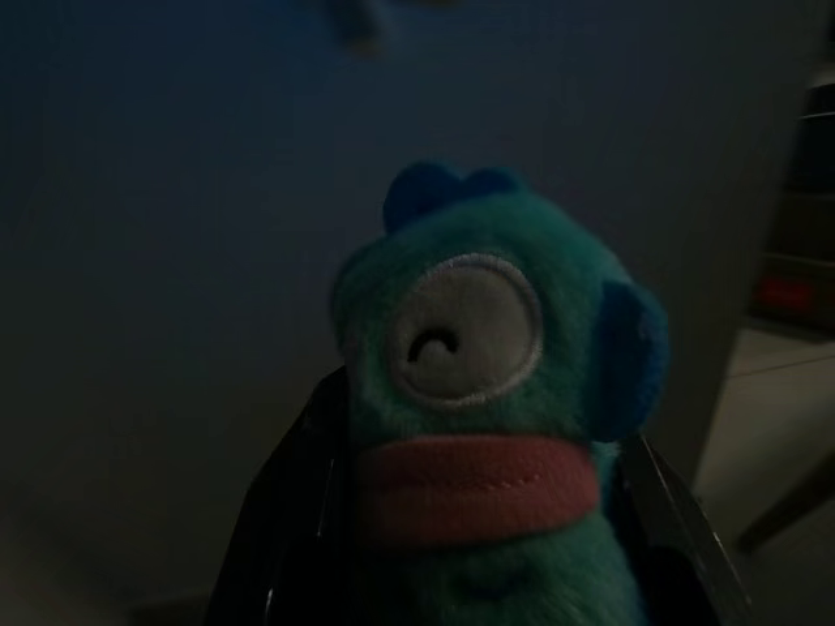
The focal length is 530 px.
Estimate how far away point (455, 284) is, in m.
0.08
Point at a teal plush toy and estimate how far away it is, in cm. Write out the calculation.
Location: (502, 344)
Edge pixels: (351, 395), (658, 395)
Size in pixels = 658 − 351 = 307 px
Actual size ≈ 4.3 cm
Distance = focal length × actual size ÷ size in pixels = 530 × 4.3 ÷ 307 = 7.4 cm
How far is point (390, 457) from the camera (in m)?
0.07
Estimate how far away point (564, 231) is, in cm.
8.0
